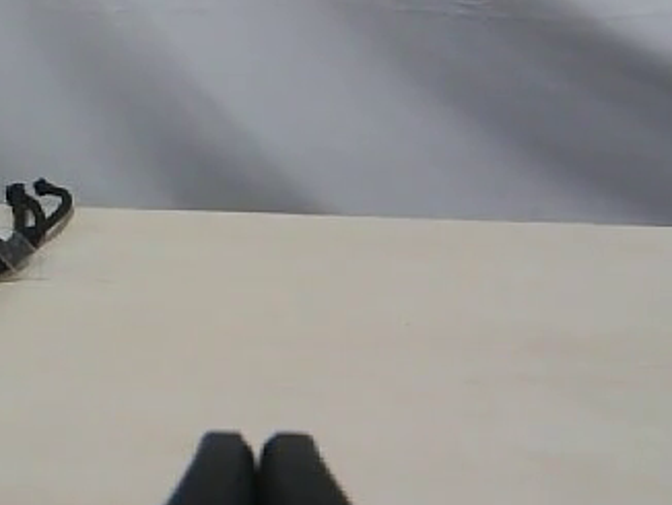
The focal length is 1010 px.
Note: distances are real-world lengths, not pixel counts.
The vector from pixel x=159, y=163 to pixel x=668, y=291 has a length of 57.9 cm.
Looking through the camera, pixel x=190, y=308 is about 59.3 cm away.
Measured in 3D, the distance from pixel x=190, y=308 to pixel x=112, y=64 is 49.4 cm.
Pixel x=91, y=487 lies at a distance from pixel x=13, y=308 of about 18.9 cm.
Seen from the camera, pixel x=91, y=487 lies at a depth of 44.2 cm.
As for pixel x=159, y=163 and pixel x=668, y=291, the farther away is pixel x=159, y=163.
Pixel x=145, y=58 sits 100.2 cm from the camera.
